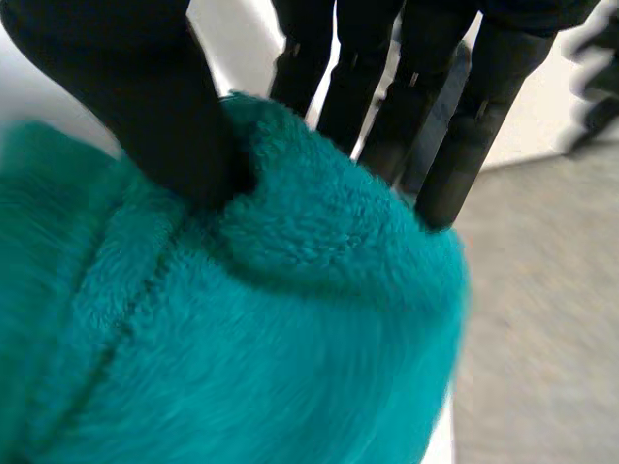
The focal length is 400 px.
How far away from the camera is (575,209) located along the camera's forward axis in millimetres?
741

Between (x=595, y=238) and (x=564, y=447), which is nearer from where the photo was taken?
(x=564, y=447)

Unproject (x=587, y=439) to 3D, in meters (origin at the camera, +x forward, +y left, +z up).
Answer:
(0.555, -0.393, -0.294)

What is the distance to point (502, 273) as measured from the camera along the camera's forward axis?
0.742 metres

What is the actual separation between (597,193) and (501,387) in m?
0.412

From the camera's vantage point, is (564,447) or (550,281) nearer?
(564,447)

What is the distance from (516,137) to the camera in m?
0.800

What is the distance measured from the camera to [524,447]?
1.913 feet

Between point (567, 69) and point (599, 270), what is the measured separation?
35.4 cm

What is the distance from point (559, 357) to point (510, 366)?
7.4 centimetres

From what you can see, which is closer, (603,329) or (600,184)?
(603,329)

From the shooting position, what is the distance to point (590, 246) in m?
0.692

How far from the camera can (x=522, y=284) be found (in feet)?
2.340

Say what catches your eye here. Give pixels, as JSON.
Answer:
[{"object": "fluffy towel", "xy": [244, 342]}]

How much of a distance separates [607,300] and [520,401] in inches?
8.58

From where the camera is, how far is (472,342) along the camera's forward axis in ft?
2.296

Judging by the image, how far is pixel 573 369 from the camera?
0.606m

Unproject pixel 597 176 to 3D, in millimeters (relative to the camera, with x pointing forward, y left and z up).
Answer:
(756, -559, 108)
